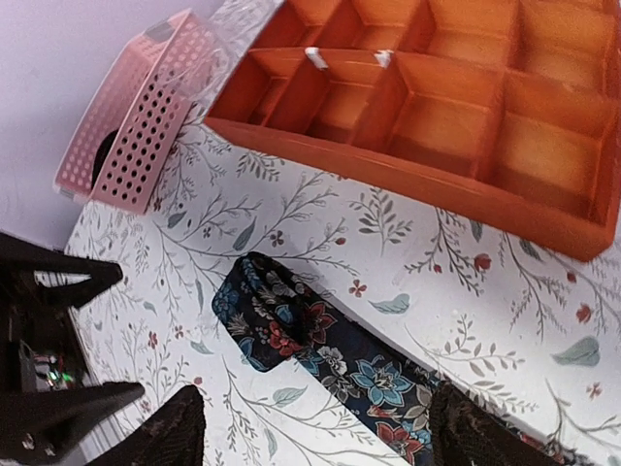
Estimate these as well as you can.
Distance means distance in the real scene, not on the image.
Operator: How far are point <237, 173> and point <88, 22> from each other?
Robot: Point <237, 173> and point <88, 22> sit about 443 millimetres from each other.
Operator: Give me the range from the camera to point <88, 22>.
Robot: Point <88, 22> sits 405 millimetres from the camera.
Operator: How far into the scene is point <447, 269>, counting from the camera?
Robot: The image puts point <447, 269> at a depth of 204 millimetres.
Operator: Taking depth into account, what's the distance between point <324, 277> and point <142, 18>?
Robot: A straight line from point <324, 277> to point <142, 18> would be 581 millimetres long.
